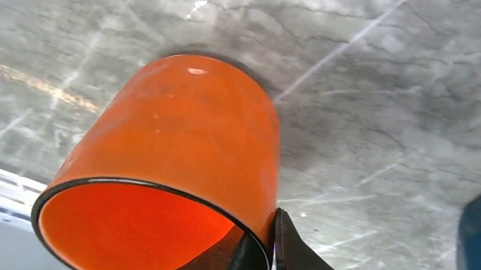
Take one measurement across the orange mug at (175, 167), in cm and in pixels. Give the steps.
Real size ≈ 8.3 cm
Opposite edges: (66, 159), (277, 176)
Size in the image = √((277 - 66)² + (176 - 159)²) = 212 px
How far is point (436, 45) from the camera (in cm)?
13.9
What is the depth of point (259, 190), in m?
0.132
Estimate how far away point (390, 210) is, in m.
0.222
